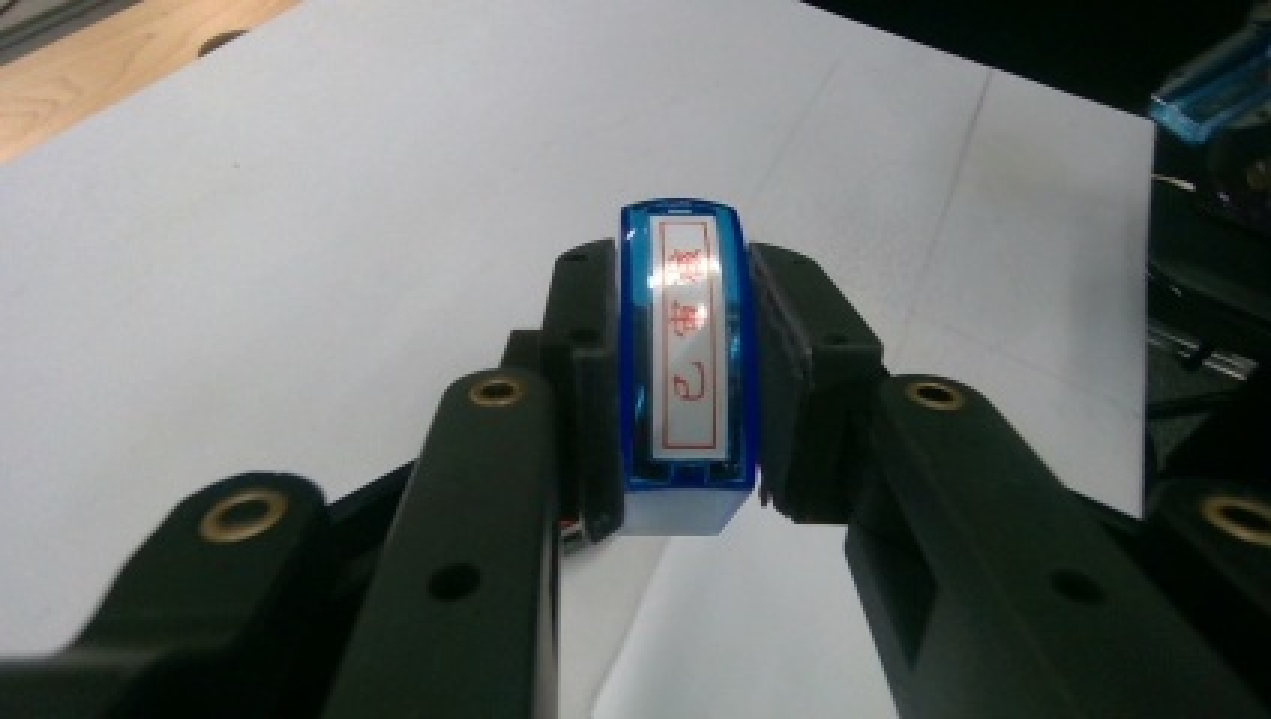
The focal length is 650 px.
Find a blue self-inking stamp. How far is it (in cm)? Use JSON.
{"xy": [684, 313], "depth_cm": 9.5}
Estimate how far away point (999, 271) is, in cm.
32.5
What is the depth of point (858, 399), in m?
0.09
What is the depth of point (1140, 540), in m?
0.07
